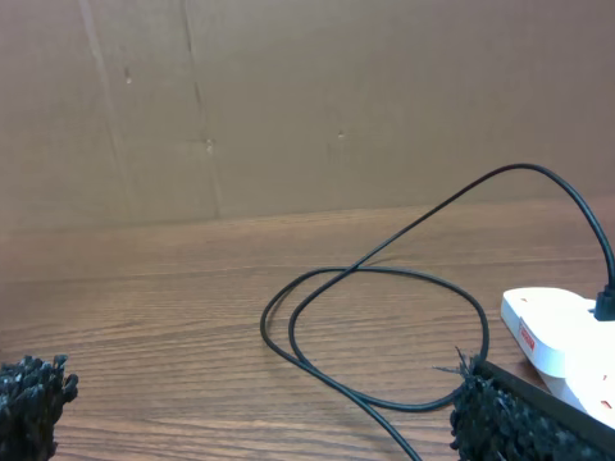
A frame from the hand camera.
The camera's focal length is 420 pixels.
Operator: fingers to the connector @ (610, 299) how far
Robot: Around 0.305 m to the connector @ (610, 299).
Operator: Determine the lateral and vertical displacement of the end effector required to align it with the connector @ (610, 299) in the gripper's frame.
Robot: Shift 0.238 m right and 0.091 m down.
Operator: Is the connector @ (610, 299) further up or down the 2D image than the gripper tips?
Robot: In the 2D image, the connector @ (610, 299) appears further up.
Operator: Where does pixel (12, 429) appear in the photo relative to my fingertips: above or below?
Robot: Pixel (12, 429) appears below the fingertips in the photo.
